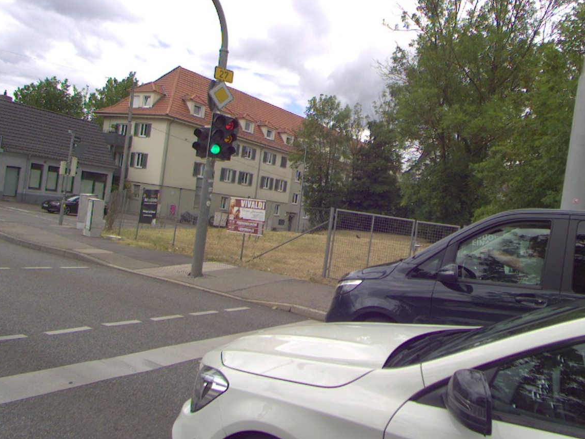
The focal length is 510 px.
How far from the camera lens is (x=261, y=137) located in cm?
6025

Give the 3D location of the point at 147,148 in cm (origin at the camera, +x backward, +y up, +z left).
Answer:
(-4988, 650, 1364)

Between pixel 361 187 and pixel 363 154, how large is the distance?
3279 mm

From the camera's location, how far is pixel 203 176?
175ft

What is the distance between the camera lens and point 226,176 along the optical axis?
55851 mm

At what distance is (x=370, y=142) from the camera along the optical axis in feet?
148

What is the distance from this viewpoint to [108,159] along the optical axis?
44.7 m

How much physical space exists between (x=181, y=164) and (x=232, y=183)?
760cm

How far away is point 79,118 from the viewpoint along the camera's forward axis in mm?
51345

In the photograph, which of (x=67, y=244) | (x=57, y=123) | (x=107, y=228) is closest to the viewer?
(x=67, y=244)

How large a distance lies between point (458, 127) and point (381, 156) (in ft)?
81.8

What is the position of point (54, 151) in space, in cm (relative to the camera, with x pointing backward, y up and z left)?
(-4089, 507, 1819)

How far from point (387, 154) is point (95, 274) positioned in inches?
1440

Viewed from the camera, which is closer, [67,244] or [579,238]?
[579,238]

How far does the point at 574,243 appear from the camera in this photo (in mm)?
3885

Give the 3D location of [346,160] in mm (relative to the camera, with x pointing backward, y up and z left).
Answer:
(-48223, 5461, -5239)

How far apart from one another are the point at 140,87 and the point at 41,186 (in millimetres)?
16208

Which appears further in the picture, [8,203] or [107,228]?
[8,203]

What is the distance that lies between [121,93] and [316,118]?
105 ft

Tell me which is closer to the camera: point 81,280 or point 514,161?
point 81,280

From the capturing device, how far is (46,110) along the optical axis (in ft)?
168

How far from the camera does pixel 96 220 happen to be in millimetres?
16064

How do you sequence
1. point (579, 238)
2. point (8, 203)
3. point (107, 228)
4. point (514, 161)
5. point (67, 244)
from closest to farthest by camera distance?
point (579, 238) → point (514, 161) → point (67, 244) → point (107, 228) → point (8, 203)
